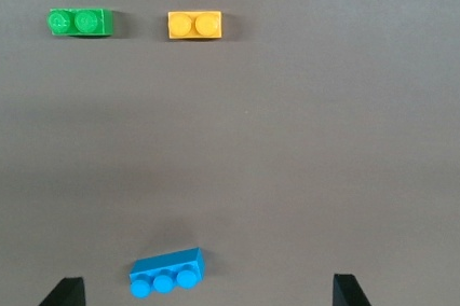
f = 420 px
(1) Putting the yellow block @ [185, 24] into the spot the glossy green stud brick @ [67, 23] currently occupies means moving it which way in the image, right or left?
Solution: Left
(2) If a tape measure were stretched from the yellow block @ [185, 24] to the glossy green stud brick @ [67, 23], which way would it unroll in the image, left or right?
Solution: Left
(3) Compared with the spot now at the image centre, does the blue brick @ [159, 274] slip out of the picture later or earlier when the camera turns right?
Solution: Earlier
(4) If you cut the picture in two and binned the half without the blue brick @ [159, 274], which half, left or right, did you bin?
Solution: Right
